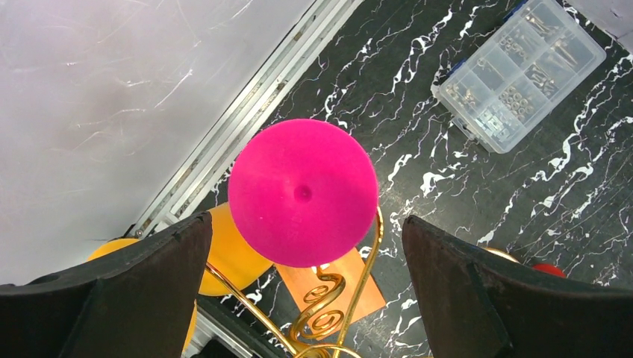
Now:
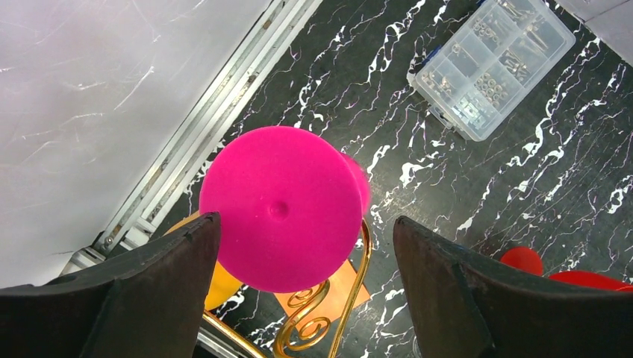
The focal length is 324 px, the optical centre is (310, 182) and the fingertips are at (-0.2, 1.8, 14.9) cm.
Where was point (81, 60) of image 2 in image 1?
[132, 59]
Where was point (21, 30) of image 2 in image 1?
[88, 30]
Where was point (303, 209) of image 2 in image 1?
[324, 194]
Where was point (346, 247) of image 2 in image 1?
[360, 233]
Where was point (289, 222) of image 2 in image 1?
[311, 206]
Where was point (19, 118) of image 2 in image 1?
[77, 107]
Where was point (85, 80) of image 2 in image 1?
[133, 78]
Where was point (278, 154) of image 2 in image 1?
[302, 144]
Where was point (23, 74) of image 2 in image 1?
[84, 68]
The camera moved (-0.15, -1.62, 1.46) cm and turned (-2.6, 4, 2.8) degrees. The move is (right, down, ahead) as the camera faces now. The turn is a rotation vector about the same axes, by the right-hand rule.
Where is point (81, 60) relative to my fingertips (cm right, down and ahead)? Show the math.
In image 1: (132, 59)
Lens distortion: small
Without the rotation = (132, 59) rotated by (2.6, -4, -2.8) degrees = (91, 46)
Shift in y = 46 − 60 = -14 px
Pixels from centre = 46 − 182 = -136 px
Depth = (focal length × move down − pixels from centre × move ahead) ÷ shift = (324 × (-1.62) − (-136) × 1.46) ÷ (-14) = (-524.88 − (-198.56)) ÷ (-14) = -326.32 ÷ (-14) = 23.3 cm
Right of the camera ≈ -16.7 cm
Down from the camera ≈ -8.9 cm
From the fingertips = (right, down, depth) − fingertips = (-16.7, -8.9, 23.3) − (-0.2, 1.8, 14.9) = (-16.5, -10.7, 8.4) cm
Is that point where the fingertips would close? no
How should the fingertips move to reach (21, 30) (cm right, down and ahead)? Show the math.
In image 1: (88, 30)
Lens distortion: small
Without the rotation = (88, 30) rotated by (2.6, -4, -2.8) degrees = (39, 15)
Shift in x = 39 − 21 = 18 px
Pixels from centre = 39 − 310 = -271 px
Depth = (focal length × move right − pixels from centre × move ahead) ÷ shift = (324 × (-0.15) − (-271) × 1.46) ÷ 18 = (-48.6 − (-395.66)) ÷ 18 = 347.06 ÷ 18 = 19.3 cm
Right of the camera ≈ -17.5 cm
Down from the camera ≈ -9.2 cm
From the fingertips = (right, down, depth) − fingertips = (-17.5, -9.2, 19.3) − (-0.2, 1.8, 14.9) = (-17.3, -11.0, 4.4) cm
Is that point where the fingertips would close? no
